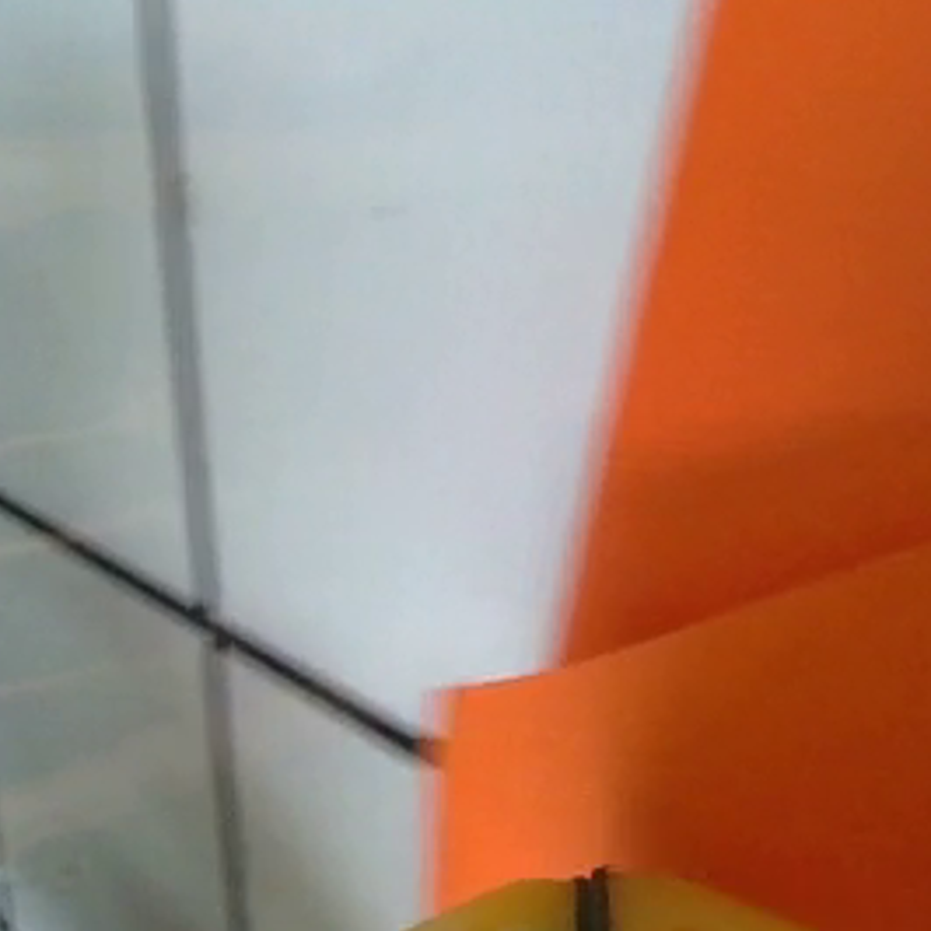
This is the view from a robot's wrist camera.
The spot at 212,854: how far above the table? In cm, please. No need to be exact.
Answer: ~0 cm
